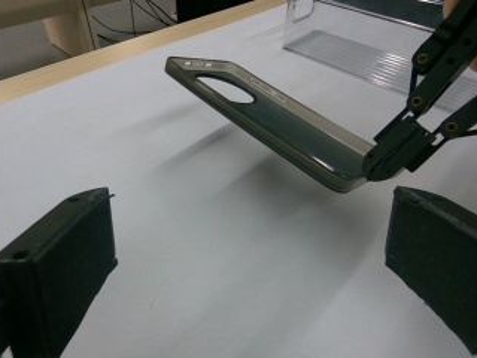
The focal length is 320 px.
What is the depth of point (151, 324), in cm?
18.4
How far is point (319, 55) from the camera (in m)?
0.42
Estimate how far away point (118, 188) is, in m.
0.26
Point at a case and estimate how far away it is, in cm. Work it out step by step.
Pixel: (267, 121)
Edges: (167, 58), (364, 174)
Size in pixels = sqrt((364 - 167)^2 + (174 - 58)^2) = 229 px
Real size: about 15.9 cm
Depth = focal length * real size / size in pixels = 320 * 15.9 / 229 = 22.2 cm
